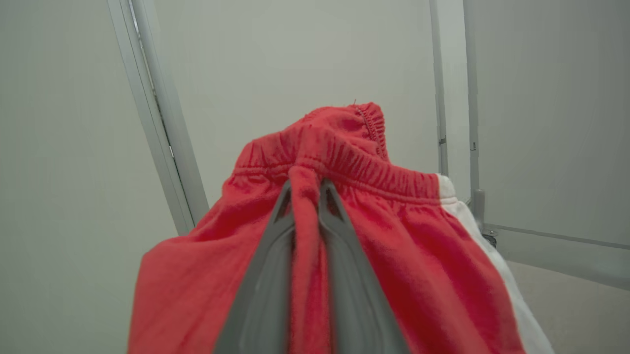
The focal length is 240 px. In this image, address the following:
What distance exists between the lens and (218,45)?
1.522ft

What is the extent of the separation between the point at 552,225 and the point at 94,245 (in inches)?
48.38

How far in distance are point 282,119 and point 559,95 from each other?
2.721 feet

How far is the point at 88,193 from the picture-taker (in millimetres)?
362

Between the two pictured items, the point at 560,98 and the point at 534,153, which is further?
the point at 534,153

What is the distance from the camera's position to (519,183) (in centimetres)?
81.4

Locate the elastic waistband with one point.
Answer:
[345,157]

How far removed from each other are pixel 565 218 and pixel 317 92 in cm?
90.4

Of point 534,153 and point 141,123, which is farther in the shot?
point 534,153

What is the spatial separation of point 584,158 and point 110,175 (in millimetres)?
1243

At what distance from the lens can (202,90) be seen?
45.4 centimetres

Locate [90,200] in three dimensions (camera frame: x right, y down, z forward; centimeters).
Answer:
(-34.9, 4.7, 36.4)

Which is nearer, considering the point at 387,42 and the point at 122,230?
the point at 122,230

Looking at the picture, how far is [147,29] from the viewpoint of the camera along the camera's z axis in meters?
0.382

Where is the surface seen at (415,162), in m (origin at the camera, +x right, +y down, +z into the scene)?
(0.397, -0.033, 0.942)

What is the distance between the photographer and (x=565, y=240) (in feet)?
2.512

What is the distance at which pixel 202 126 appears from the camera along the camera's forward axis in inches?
18.08

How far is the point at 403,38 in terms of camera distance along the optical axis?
2.740 feet
